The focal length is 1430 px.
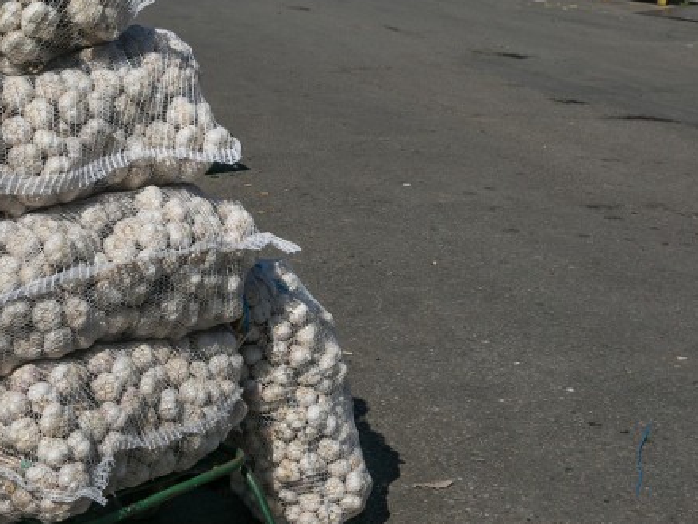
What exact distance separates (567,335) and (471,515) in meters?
1.82

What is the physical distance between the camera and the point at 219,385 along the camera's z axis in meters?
3.80

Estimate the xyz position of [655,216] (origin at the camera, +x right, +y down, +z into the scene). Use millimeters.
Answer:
(1765, -261, 8240)

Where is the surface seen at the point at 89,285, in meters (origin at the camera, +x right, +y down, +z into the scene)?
(-0.63, 0.06, 3.48)

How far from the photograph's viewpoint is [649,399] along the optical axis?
17.5ft

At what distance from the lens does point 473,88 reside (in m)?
13.2

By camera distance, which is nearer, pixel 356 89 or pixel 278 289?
pixel 278 289

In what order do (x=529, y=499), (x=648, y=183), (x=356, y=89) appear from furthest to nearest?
(x=356, y=89) → (x=648, y=183) → (x=529, y=499)

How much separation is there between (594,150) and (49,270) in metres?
7.29

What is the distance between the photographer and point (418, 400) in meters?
5.30

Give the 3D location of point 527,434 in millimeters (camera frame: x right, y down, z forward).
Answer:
(619, 597, 5001)

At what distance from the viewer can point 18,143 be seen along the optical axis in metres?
3.50

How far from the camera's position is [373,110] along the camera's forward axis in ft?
38.6

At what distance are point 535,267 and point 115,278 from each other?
390 centimetres

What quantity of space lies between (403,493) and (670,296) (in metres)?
2.58

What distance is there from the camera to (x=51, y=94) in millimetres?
3560

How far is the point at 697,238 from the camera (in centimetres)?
776

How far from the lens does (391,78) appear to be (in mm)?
13597

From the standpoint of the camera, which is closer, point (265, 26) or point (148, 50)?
point (148, 50)

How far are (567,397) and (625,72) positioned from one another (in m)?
9.84

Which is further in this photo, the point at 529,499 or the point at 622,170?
the point at 622,170

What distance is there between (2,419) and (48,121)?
0.74 metres

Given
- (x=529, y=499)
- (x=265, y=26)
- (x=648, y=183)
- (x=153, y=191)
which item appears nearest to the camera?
(x=153, y=191)
